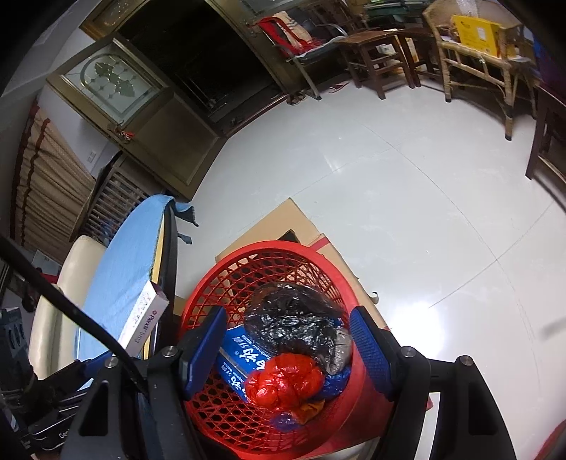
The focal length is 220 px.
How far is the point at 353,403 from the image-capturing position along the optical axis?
5.18 inches

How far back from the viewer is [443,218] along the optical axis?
2.214 feet

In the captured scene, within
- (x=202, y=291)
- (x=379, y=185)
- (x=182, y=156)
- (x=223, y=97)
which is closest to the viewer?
(x=202, y=291)

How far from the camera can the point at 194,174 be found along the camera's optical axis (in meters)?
1.94

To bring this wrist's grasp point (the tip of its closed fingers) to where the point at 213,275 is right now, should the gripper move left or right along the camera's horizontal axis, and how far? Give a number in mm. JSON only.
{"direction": "left", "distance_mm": 97}

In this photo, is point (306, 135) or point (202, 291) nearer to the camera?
point (202, 291)

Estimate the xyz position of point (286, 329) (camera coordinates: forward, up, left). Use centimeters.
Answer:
(22.1, -8.5, 0.0)

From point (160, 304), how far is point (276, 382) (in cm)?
13.1

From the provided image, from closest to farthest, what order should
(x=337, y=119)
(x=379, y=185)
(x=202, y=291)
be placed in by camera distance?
(x=202, y=291)
(x=379, y=185)
(x=337, y=119)

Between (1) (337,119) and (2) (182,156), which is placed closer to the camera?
(1) (337,119)

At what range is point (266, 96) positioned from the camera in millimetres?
2424

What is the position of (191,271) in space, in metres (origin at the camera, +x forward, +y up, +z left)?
(1.365, -0.148, 0.637)

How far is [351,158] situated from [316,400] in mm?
1150

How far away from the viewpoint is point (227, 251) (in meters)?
0.48

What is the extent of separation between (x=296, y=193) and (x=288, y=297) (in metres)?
1.02

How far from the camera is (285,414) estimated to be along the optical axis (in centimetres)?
20.3

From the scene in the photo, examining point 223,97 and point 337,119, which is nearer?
point 337,119

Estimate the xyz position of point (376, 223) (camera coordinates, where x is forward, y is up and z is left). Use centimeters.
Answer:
(83.5, 10.7, -37.1)

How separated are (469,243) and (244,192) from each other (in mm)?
1351

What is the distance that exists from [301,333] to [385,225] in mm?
730

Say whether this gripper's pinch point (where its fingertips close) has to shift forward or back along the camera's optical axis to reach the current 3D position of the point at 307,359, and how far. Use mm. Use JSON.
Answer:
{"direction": "forward", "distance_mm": 74}

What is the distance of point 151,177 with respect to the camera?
185.8cm

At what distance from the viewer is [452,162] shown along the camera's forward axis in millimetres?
732

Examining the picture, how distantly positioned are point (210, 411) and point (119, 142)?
196.0 centimetres

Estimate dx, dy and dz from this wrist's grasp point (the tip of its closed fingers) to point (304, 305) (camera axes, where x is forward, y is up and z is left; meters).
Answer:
(0.086, -0.020, -0.018)

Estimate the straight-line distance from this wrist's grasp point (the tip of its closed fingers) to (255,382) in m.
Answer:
0.12

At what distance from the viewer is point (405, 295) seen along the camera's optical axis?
654mm
